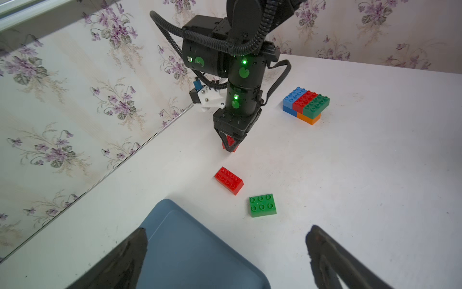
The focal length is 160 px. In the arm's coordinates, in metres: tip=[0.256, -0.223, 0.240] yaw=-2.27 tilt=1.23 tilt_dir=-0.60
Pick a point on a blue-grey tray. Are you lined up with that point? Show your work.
Blue-grey tray: pixel (189, 250)
Where the gripper would land if lowered straight down: (268, 276)
Gap right in the picture ≈ -0.144 m
Gap up in the picture ≈ 0.042 m
Picture right, in the arm's axes = (cos(yaw), sin(yaw)) = (cos(-2.27), sin(-2.27)) = (-0.644, -0.765)
Picture up, in the arm's axes = (-sin(yaw), cos(yaw)) = (0.765, -0.644)
Move = gap right × picture right + gap up × picture up = -0.144 × (-0.644, -0.765) + 0.042 × (0.765, -0.644) = (0.125, 0.083) m
Goal = tip + move = (0.256, -0.223) + (0.125, 0.083) = (0.381, -0.140) m
Length of the move = √(0.125² + 0.083²) = 0.150 m
Lined up (within 0.02 m)? 0.150 ≥ 0.02, so no
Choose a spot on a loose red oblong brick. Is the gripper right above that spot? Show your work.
Loose red oblong brick: pixel (228, 180)
Where the gripper would land if lowered straight down: (268, 276)
Gap right in the picture ≈ -0.058 m
Gap up in the picture ≈ 0.160 m
Picture right, in the arm's axes = (cos(yaw), sin(yaw)) = (cos(-2.27), sin(-2.27)) = (-0.644, -0.765)
Picture up, in the arm's axes = (-sin(yaw), cos(yaw)) = (0.765, -0.644)
Move = gap right × picture right + gap up × picture up = -0.058 × (-0.644, -0.765) + 0.160 × (0.765, -0.644) = (0.160, -0.059) m
Goal = tip + move = (0.256, -0.223) + (0.160, -0.059) = (0.416, -0.282) m
Length of the move = √(0.160² + (-0.059)²) = 0.171 m
Lined up (within 0.02 m)? 0.171 ≥ 0.02, so no
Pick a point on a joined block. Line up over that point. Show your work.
Joined block: pixel (304, 101)
Where the gripper would land if lowered straight down: (268, 276)
Gap right in the picture ≈ 0.156 m
Gap up in the picture ≈ 0.329 m
Picture right, in the arm's axes = (cos(yaw), sin(yaw)) = (cos(-2.27), sin(-2.27)) = (-0.644, -0.765)
Picture up, in the arm's axes = (-sin(yaw), cos(yaw)) = (0.765, -0.644)
Move = gap right × picture right + gap up × picture up = 0.156 × (-0.644, -0.765) + 0.329 × (0.765, -0.644) = (0.151, -0.331) m
Goal = tip + move = (0.256, -0.223) + (0.151, -0.331) = (0.407, -0.554) m
Length of the move = √(0.151² + (-0.331)²) = 0.364 m
Lined up already (within 0.02 m)? 0.364 ≥ 0.02, so no
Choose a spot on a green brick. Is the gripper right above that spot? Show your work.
Green brick: pixel (263, 205)
Where the gripper would land if lowered straight down: (268, 276)
Gap right in the picture ≈ 0.010 m, after correcting for the viewing angle (in raw pixels, the point is left of the landing spot)
Gap up in the picture ≈ 0.100 m
Picture right, in the arm's axes = (cos(yaw), sin(yaw)) = (cos(-2.27), sin(-2.27)) = (-0.644, -0.765)
Picture up, in the arm's axes = (-sin(yaw), cos(yaw)) = (0.765, -0.644)
Move = gap right × picture right + gap up × picture up = 0.010 × (-0.644, -0.765) + 0.100 × (0.765, -0.644) = (0.070, -0.072) m
Goal = tip + move = (0.256, -0.223) + (0.070, -0.072) = (0.326, -0.295) m
Length of the move = √(0.070² + (-0.072)²) = 0.100 m
Lined up (within 0.02 m)? 0.100 ≥ 0.02, so no
